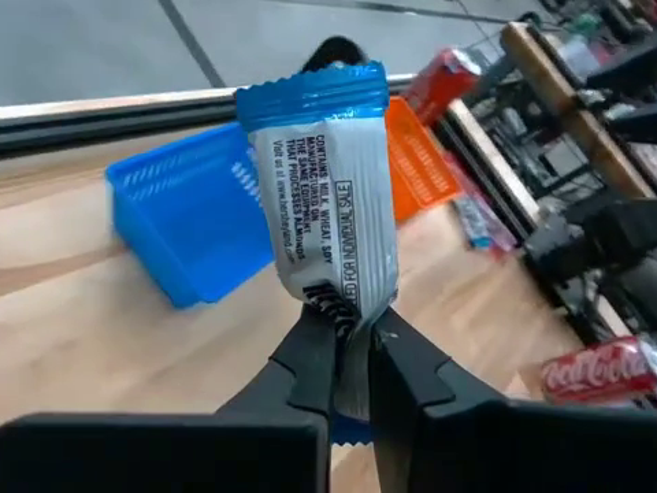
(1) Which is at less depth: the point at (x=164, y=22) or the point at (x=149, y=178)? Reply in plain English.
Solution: The point at (x=149, y=178) sits closer.
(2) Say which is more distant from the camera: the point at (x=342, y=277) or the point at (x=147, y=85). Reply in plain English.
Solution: That would be the point at (x=147, y=85).
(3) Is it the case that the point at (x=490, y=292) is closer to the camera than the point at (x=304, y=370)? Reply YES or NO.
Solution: NO.
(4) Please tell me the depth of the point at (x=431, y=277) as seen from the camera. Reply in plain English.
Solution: About 54.1 centimeters.
